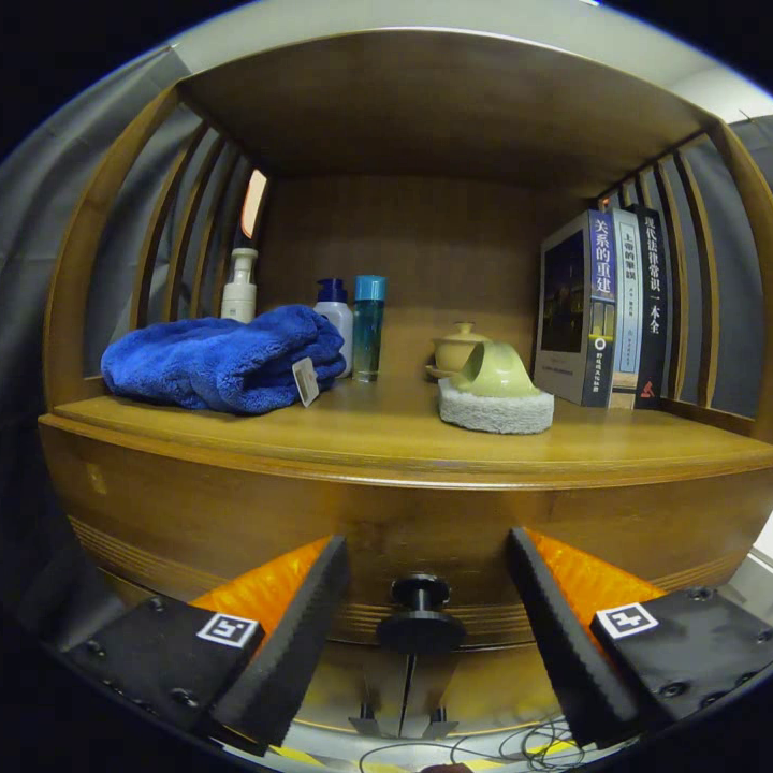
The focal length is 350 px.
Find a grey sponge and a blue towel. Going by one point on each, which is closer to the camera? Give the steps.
Grey sponge: at (494, 414), depth ≈ 21.4 cm
Blue towel: at (213, 363), depth ≈ 19.0 cm
Comparison: 19.0 < 21.4
Closer to the camera: blue towel
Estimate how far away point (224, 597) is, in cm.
8.2
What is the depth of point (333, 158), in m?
0.400
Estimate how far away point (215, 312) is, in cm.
38.5
